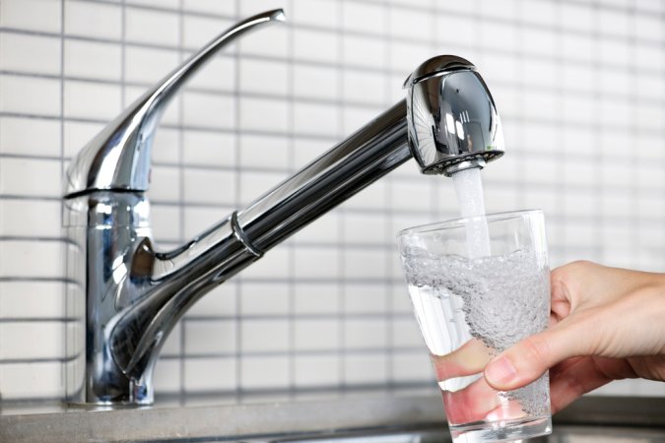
Input: Which has the lower depth value, the faucet lever or the glass rim?
Output: The glass rim sits closer.
Input: Say the depth of the chrome faucet.
Output: Estimated at 73.6 cm.
Input: Held next to each other, which is bigger, the glass rim or the faucet lever?
Output: The faucet lever is bigger.
